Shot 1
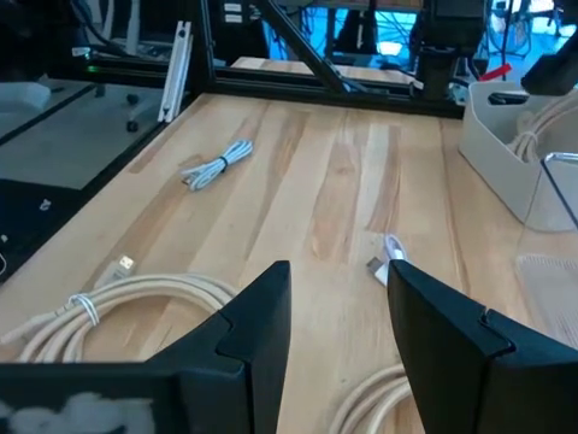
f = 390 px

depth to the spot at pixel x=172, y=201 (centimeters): 41.0
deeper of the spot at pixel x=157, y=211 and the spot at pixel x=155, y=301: spot at pixel x=157, y=211
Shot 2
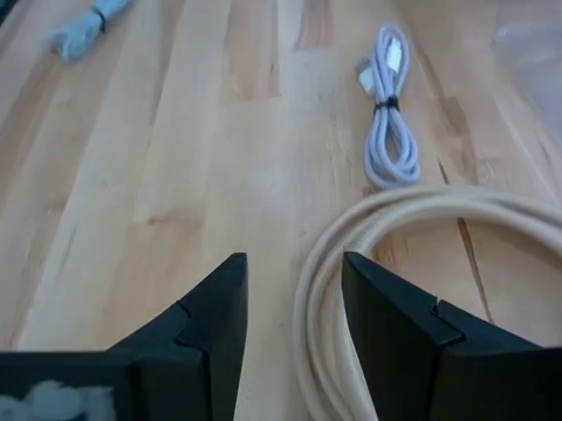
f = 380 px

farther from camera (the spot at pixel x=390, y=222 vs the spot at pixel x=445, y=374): spot at pixel x=390, y=222
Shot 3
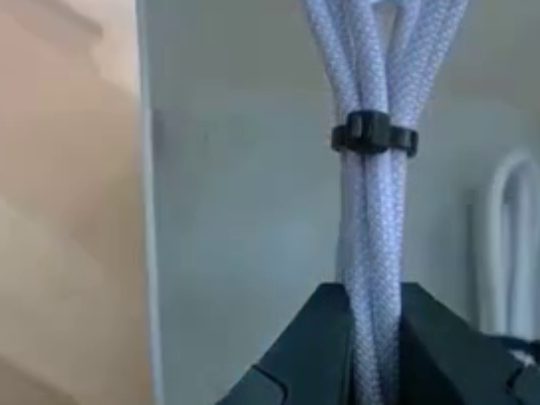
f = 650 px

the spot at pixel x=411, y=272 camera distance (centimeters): 17.3
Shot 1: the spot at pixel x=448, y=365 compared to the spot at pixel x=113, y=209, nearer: spot at pixel x=448, y=365
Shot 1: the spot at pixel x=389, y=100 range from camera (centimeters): 56.9
